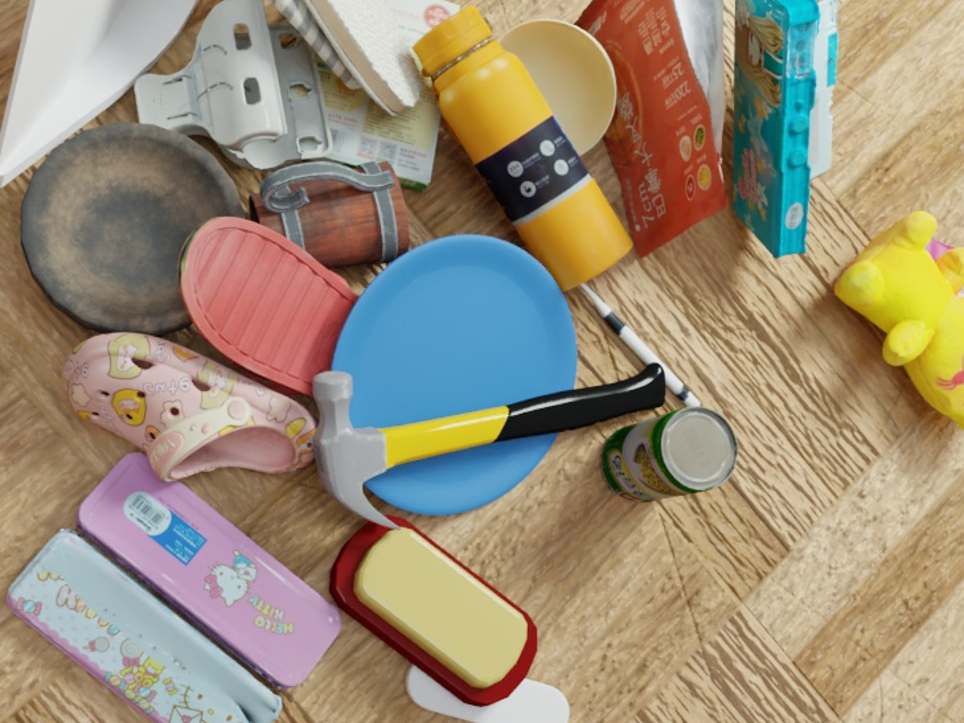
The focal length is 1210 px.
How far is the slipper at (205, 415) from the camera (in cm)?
88.8
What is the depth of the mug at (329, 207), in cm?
94.3
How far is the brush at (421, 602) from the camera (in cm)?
93.7
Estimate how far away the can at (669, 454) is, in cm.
97.7
